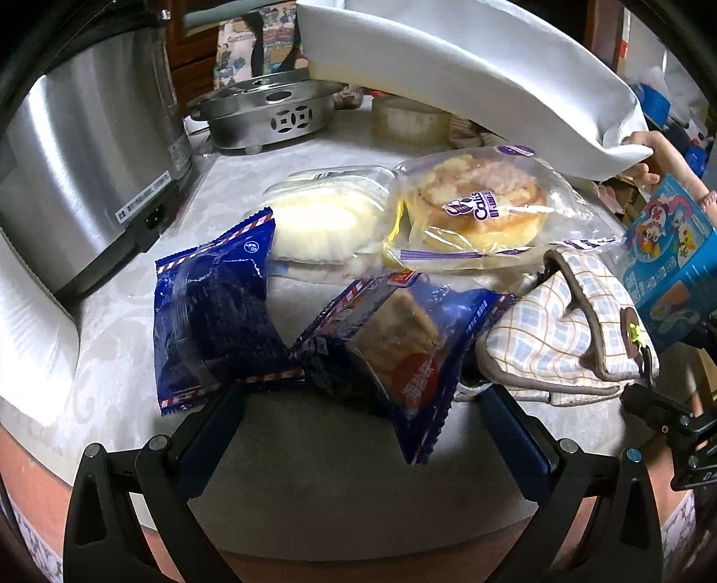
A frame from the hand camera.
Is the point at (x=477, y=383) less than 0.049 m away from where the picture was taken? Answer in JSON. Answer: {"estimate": false}
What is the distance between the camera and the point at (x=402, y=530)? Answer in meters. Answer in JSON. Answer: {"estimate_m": 0.078}
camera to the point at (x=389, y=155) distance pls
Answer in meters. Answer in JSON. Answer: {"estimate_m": 0.248}
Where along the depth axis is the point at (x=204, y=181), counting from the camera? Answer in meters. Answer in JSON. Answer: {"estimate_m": 0.232}
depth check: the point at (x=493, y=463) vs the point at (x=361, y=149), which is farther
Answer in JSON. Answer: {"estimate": "point at (x=361, y=149)"}
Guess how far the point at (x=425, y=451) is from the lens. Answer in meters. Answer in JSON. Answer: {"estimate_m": 0.078}
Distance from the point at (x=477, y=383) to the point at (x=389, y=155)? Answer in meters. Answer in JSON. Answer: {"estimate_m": 0.237}
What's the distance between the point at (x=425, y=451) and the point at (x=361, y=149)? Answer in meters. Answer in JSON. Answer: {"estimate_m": 0.279}
